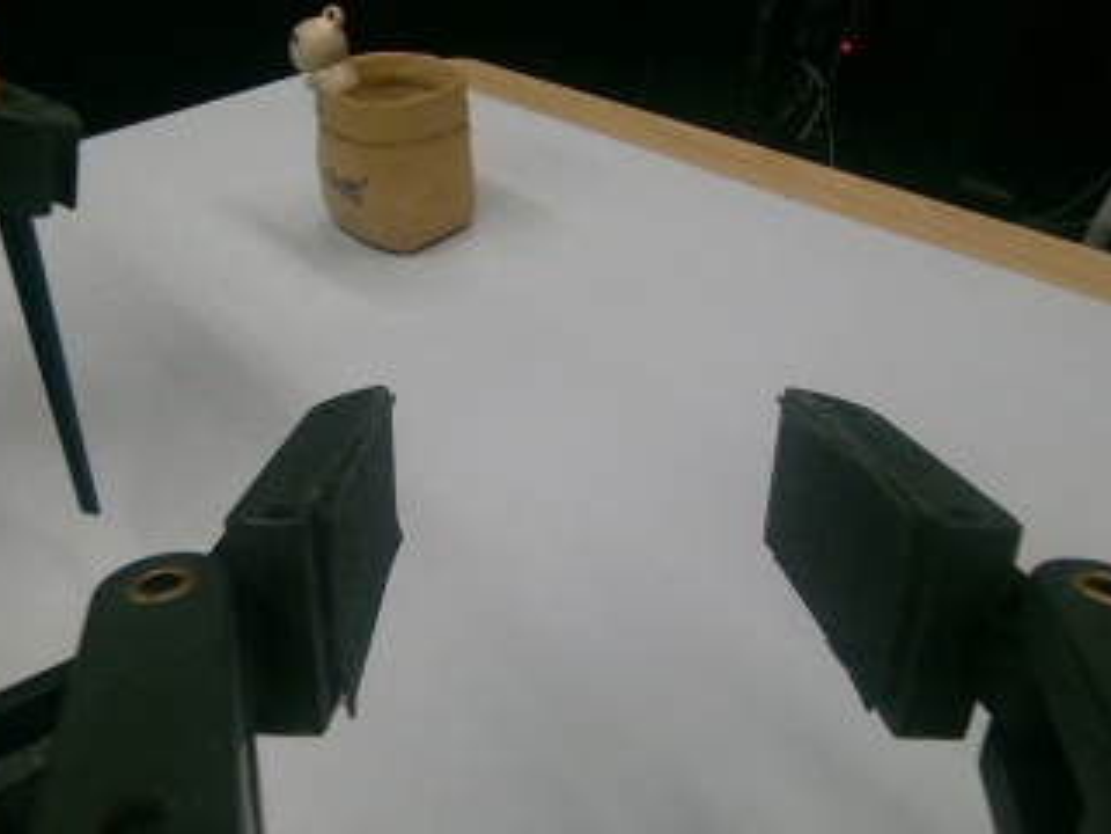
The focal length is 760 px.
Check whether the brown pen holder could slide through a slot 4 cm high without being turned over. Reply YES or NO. NO
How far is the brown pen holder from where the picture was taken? About 35.1 cm
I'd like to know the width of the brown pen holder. About 7.4 cm
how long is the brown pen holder About 10.7 cm
